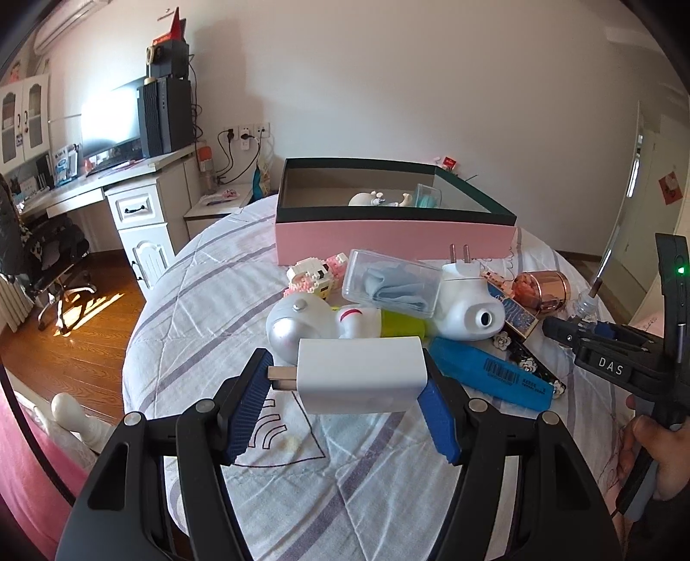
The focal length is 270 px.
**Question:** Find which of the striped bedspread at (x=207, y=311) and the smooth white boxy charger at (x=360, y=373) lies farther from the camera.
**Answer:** Looks like the striped bedspread.

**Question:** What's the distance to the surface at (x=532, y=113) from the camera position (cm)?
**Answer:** The surface at (x=532, y=113) sits about 113.9 centimetres away.

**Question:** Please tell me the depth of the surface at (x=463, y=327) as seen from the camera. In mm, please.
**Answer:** 148 millimetres.

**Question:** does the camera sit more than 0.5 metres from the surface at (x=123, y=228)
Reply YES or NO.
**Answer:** YES

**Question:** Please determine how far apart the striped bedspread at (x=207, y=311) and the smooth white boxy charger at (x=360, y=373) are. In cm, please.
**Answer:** approx 15.1 centimetres

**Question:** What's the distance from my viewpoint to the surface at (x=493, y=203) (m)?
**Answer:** Roughly 0.302 metres.

